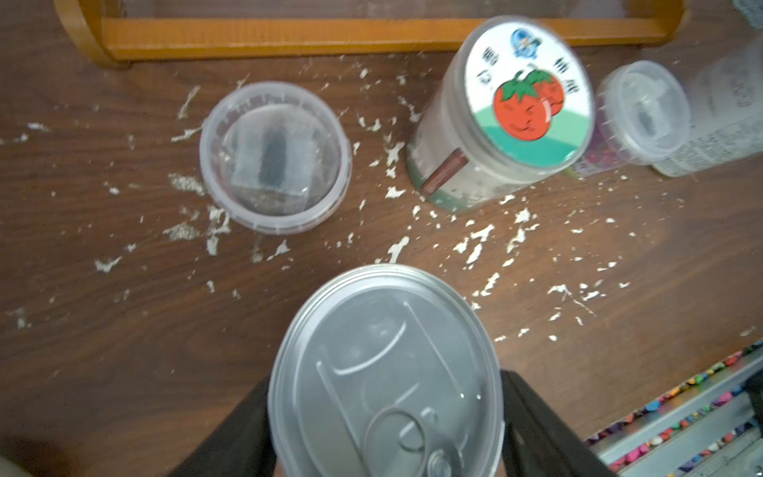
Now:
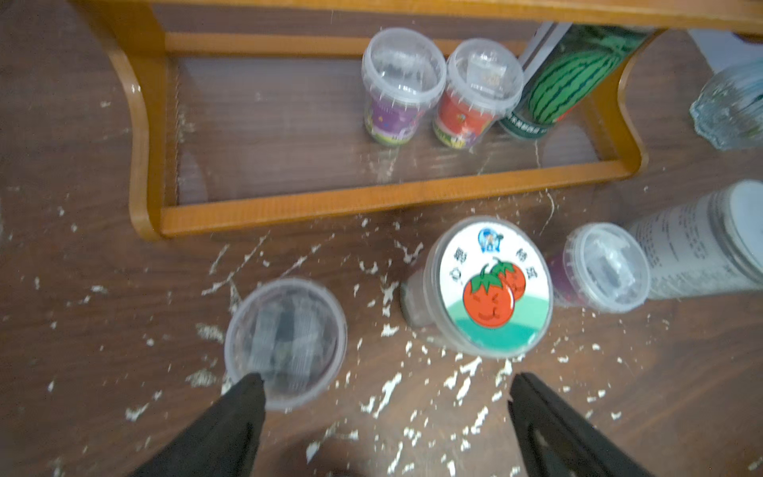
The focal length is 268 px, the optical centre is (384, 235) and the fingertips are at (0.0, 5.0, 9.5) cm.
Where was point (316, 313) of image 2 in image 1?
[313, 130]
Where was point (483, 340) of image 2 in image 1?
[516, 153]
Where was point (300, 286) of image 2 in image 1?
[291, 96]
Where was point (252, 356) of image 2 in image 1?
[237, 172]
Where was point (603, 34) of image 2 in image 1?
out of view
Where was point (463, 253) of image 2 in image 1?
[494, 54]
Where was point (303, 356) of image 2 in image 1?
[299, 173]
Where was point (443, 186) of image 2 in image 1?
[457, 27]
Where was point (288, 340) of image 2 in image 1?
[279, 157]
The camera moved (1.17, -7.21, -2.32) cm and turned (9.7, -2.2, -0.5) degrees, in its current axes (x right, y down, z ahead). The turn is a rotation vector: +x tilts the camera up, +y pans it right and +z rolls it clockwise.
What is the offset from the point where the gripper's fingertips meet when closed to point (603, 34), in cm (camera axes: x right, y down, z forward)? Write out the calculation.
In image 1: out of view, so can't triangulate
Estimated depth ≈ 19.7 cm
Right of the camera ≈ 16.1 cm
Down from the camera ≈ -13.8 cm
Offset = (right, down, depth) - fingertips = (16.1, -13.8, 19.7) - (0.0, 5.0, 9.5) = (16.1, -18.8, 10.2) cm
Would the fingertips close on that exact spot? no
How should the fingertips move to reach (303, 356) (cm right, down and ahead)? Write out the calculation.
In image 1: (299, 173)
Lens distortion: small, but non-square pixels can throw off triangulation
Estimated depth ≈ 15.9 cm
Right of the camera ≈ -4.8 cm
Down from the camera ≈ 6.7 cm
Offset = (right, down, depth) - fingertips = (-4.8, 6.7, 15.9) - (0.0, 5.0, 9.5) = (-4.8, 1.7, 6.4) cm
Would the fingertips close on that exact spot? no
